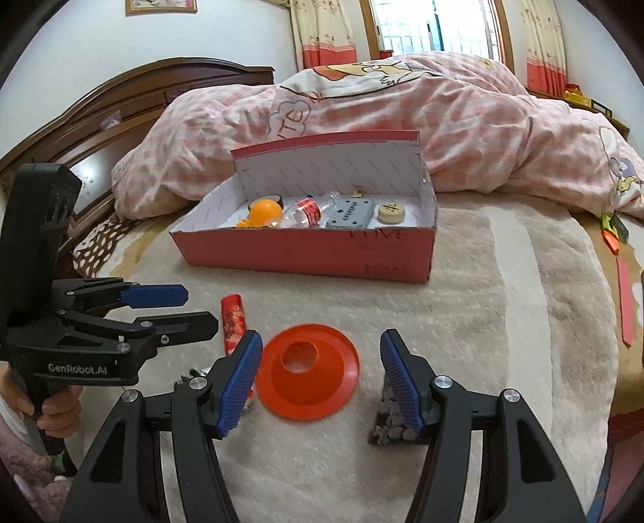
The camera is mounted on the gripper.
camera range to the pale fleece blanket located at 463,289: 178 millimeters
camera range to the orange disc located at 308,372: 133 millimeters
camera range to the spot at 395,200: 302 millimeters
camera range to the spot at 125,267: 360 millimeters
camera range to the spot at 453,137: 247 millimeters
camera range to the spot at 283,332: 177 millimeters
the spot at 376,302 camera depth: 190 millimeters
